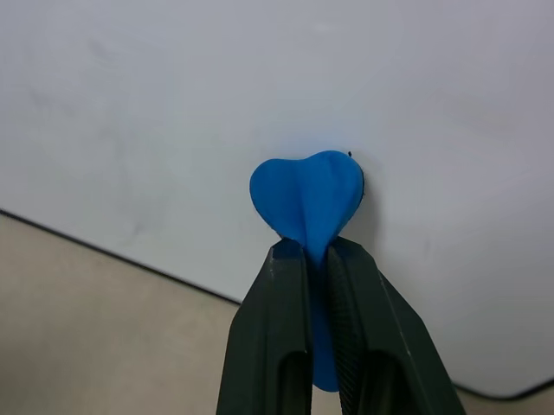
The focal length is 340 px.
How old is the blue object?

I can't tell its age from the photo.

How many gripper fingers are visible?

Two gripper fingers are visible.

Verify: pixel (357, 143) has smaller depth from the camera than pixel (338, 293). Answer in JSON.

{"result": false}

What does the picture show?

A dark gripper is pinching a soft-looking blue object in front of a plain white surface, with a beige area at the lower left.

